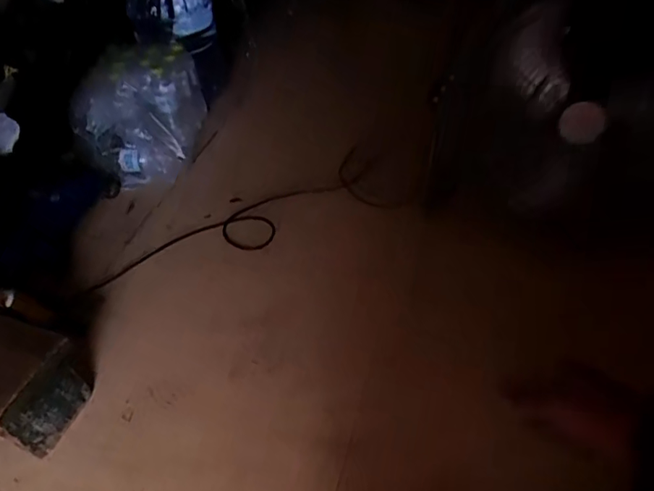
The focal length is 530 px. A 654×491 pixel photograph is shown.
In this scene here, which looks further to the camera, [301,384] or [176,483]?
[301,384]

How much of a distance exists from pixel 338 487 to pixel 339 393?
16.0 centimetres

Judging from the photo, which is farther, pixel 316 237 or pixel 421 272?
pixel 421 272

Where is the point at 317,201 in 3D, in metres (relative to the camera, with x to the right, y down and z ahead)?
(-0.022, -0.105, 1.270)

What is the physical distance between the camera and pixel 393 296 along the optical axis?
133.6 centimetres

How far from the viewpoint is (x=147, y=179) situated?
1.334m

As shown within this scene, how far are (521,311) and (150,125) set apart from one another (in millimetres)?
1173

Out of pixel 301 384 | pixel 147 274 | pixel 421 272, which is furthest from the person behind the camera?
pixel 421 272

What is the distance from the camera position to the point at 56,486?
32.22 inches

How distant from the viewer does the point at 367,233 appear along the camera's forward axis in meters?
1.326

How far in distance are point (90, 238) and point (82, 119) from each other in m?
0.284

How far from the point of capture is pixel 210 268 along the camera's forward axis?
3.749 feet

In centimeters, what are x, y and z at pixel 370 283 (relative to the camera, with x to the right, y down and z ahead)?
(10.4, 9.2, 128.6)

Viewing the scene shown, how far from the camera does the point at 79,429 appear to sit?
34.79 inches

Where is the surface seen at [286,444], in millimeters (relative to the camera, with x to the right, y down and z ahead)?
(-63, 313, 838)

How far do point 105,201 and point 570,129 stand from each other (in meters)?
1.038

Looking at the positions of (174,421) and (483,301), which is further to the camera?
(483,301)

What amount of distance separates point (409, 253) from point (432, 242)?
0.068 meters

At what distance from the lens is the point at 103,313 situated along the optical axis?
1.120m

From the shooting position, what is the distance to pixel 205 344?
96.5cm

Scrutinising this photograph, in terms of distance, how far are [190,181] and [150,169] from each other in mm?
122

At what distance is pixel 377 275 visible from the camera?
1.418 meters

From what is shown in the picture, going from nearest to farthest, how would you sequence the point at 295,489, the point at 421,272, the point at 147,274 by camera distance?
the point at 295,489
the point at 147,274
the point at 421,272
